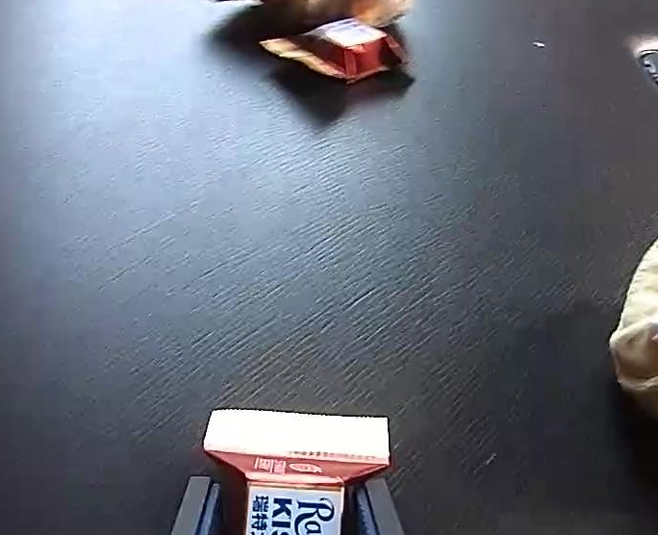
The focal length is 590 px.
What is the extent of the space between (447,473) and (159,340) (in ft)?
0.266

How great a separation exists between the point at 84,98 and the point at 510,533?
0.206 meters

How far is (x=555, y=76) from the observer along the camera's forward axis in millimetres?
290

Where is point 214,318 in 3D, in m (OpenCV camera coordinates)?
(-0.031, 0.013, 0.156)

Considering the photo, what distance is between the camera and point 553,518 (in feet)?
0.442

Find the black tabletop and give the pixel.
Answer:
(68, 264)

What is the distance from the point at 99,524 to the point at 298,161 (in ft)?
0.439

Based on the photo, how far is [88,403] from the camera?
13.3 cm

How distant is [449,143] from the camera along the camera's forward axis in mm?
226

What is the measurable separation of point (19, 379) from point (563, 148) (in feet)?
0.744

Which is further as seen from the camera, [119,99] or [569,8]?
[569,8]

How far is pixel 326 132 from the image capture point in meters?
0.216

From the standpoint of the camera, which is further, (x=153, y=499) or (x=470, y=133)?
(x=470, y=133)

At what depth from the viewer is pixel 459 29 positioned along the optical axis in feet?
0.987

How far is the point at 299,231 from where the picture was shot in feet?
0.593

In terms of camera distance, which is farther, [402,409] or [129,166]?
[129,166]

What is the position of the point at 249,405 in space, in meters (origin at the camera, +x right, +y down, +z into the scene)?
(-0.019, 0.034, 0.141)

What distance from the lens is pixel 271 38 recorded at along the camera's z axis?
10.10 inches
